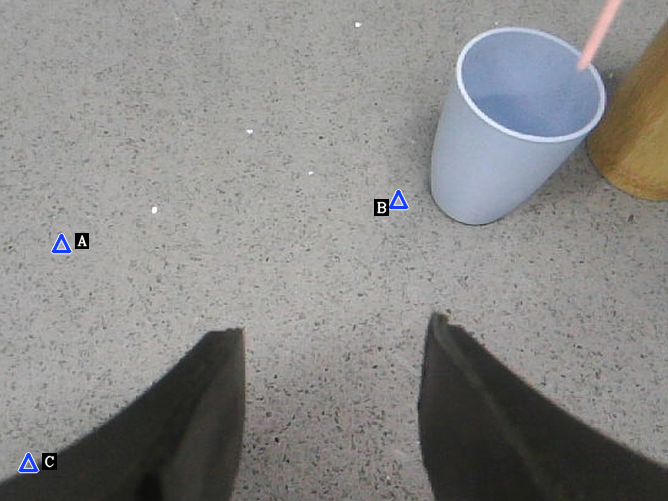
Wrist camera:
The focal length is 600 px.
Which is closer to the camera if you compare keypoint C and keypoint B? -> Going with keypoint C.
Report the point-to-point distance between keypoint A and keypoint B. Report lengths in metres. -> 0.208 m or so.
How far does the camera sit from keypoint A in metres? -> 0.354 m or so.
